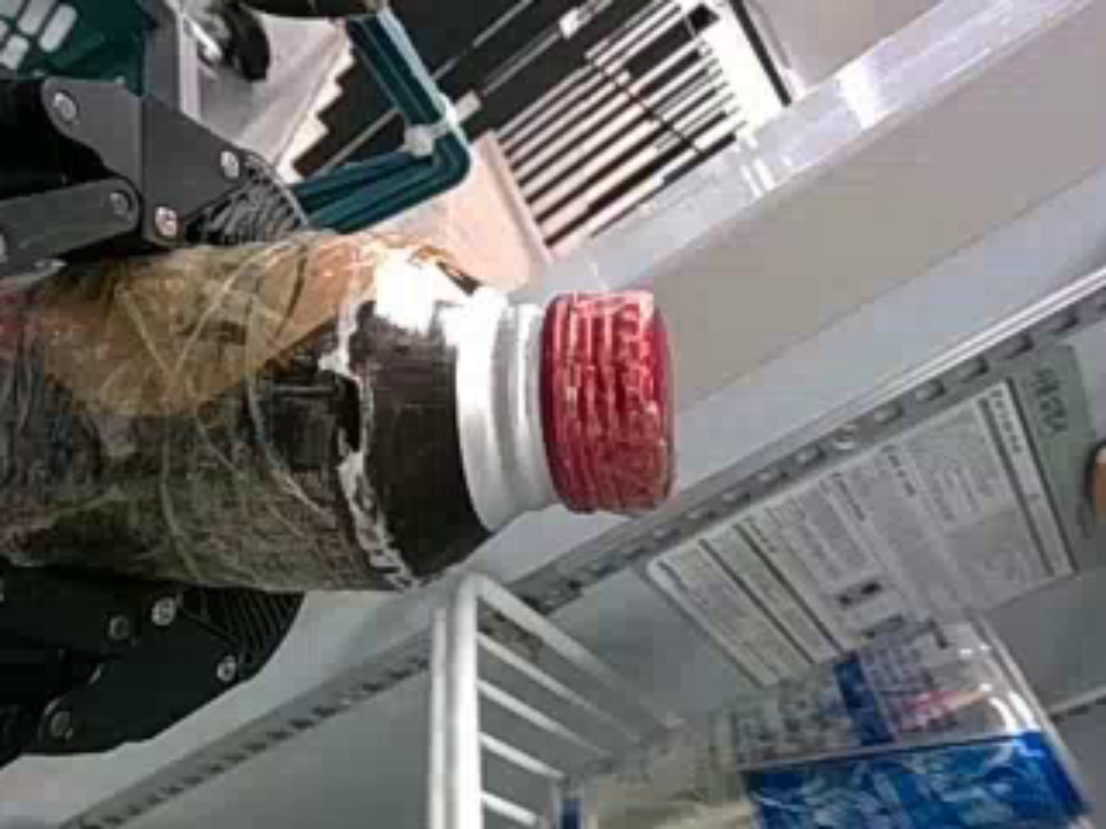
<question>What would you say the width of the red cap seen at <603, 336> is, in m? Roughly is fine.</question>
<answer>0.02 m.</answer>
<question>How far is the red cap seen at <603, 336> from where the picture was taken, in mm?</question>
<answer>119 mm.</answer>
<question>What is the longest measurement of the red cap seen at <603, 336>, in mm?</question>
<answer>35 mm.</answer>
